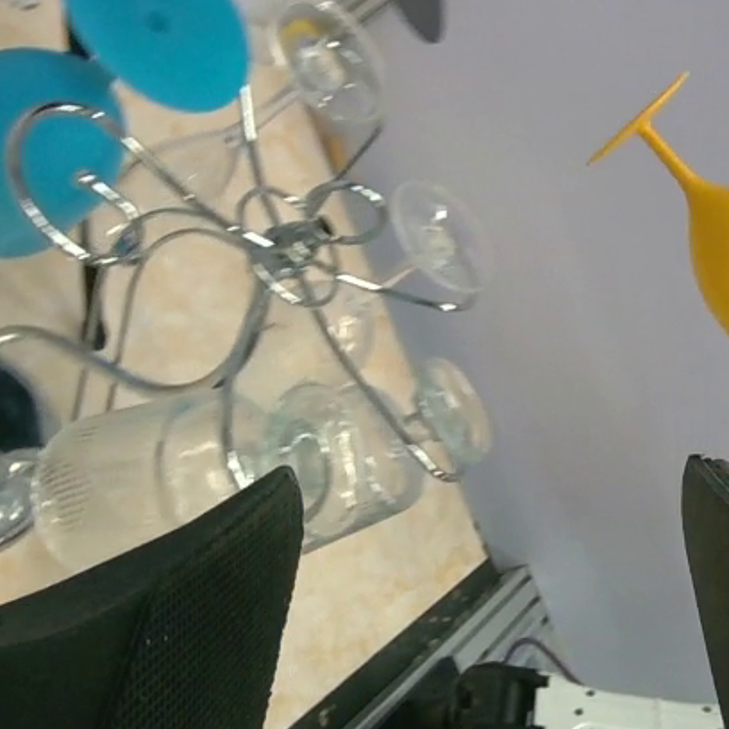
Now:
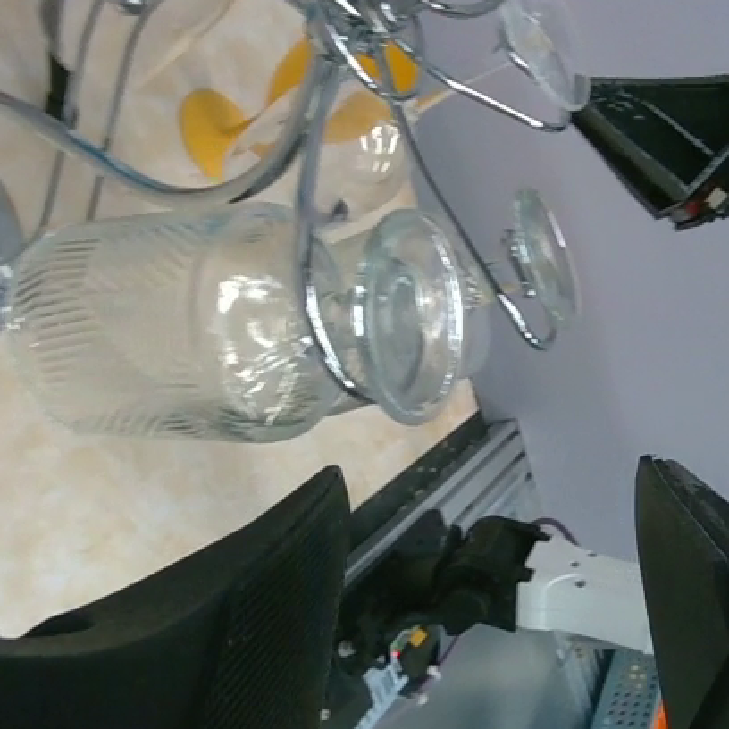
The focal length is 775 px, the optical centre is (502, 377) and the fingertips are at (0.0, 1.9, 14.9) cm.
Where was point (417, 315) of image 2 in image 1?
[321, 460]
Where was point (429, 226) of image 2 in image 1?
[329, 393]
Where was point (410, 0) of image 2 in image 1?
[315, 238]
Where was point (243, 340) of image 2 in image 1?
[187, 488]
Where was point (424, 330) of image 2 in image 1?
[328, 471]
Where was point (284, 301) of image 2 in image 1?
[221, 458]
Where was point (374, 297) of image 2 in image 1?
[278, 448]
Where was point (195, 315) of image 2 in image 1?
[161, 475]
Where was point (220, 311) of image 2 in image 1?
[178, 470]
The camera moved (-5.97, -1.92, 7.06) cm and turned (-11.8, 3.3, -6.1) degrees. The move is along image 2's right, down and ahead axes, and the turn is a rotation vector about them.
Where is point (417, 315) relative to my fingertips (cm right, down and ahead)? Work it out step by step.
In image 1: (321, 460)
Lens distortion: small
With the camera's turn undone = (321, 460) rotated by (11.8, -3.3, 6.1) degrees = (273, 278)
Parallax in x = 273 - 417 = -144 px
Pixels from centre = 273 - 502 = -229 px
Depth = (focal length * move right - pixels from centre * move ahead) / parallax = (775 * (-5.97) - (-229) * 7.06) / (-144) = (-4626.75 - (-1616.74)) / (-144) = -3010.01 / (-144) = 20.9 cm
Right of the camera = (x - centre x) * depth / focal length = (417 - 502) * 20.9 / 775 = -2.3 cm
Down from the camera = (y - centre y) * depth / focal length = (315 - 377) * 20.9 / 775 = -1.7 cm
Offset = (right, down, depth) - fingertips = (-2.3, -1.7, 20.9) - (0.0, 1.9, 14.9) = (-2.3, -3.6, 6.0) cm
Between the fingers? no
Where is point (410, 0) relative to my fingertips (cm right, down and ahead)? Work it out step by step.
In image 1: (315, 238)
Lens distortion: small
With the camera's turn undone = (315, 238) rotated by (11.8, -3.3, 6.1) degrees = (279, 37)
Parallax in x = 279 - 410 = -131 px
Pixels from centre = 279 - 502 = -223 px
Depth = (focal length * move right - pixels from centre * move ahead) / parallax = (775 * (-5.97) - (-223) * 7.06) / (-131) = (-4626.75 - (-1574.38)) / (-131) = -3052.37 / (-131) = 23.3 cm
Right of the camera = (x - centre x) * depth / focal length = (410 - 502) * 23.3 / 775 = -2.8 cm
Down from the camera = (y - centre y) * depth / focal length = (0 - 377) * 23.3 / 775 = -11.3 cm
Offset = (right, down, depth) - fingertips = (-2.8, -11.3, 23.3) - (0.0, 1.9, 14.9) = (-2.8, -13.2, 8.4) cm
Between the fingers? no
